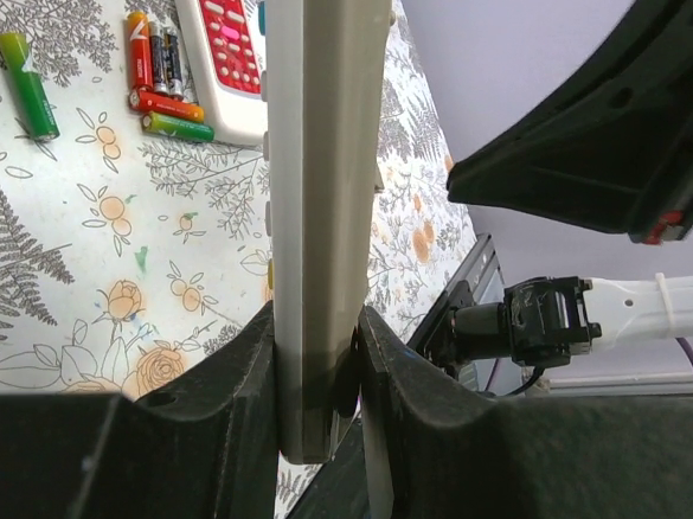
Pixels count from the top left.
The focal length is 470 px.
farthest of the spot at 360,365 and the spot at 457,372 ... The spot at 457,372
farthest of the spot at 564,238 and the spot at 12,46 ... The spot at 564,238
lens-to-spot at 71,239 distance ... 19.4 cm
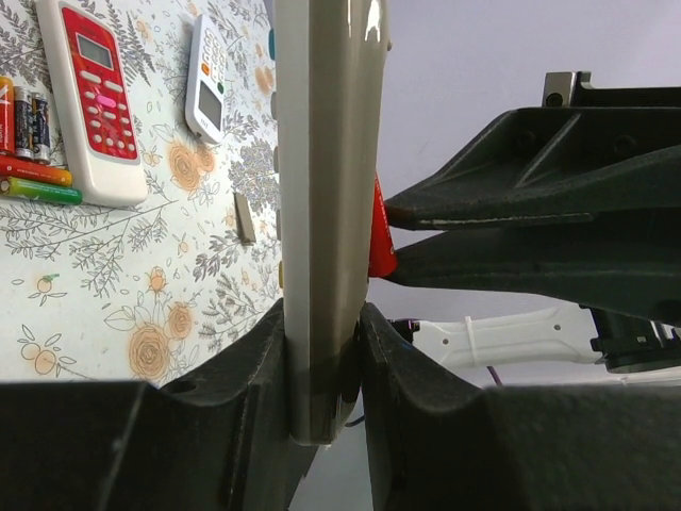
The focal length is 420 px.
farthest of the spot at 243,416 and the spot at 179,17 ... The spot at 179,17
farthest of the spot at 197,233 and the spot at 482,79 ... The spot at 482,79
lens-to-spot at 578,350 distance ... 43.4 cm
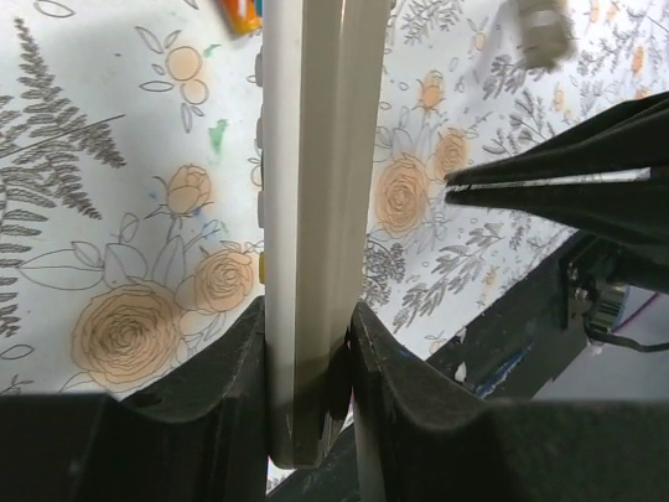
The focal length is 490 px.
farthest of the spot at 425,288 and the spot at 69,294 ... The spot at 425,288
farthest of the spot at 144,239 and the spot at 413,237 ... The spot at 413,237
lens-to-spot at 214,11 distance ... 16.8 cm
